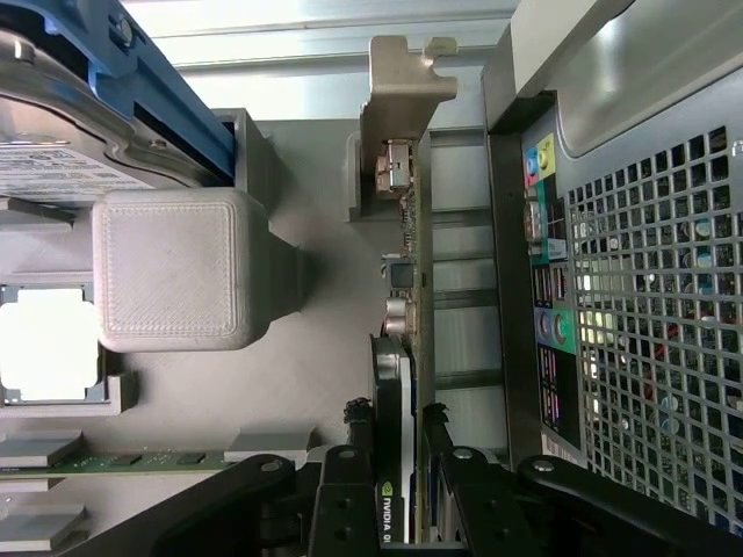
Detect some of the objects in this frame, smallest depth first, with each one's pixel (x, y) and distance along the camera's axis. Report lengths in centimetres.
1. blue metal device: [125, 71]; 9.5 cm
2. computer processor: [51, 353]; 20.0 cm

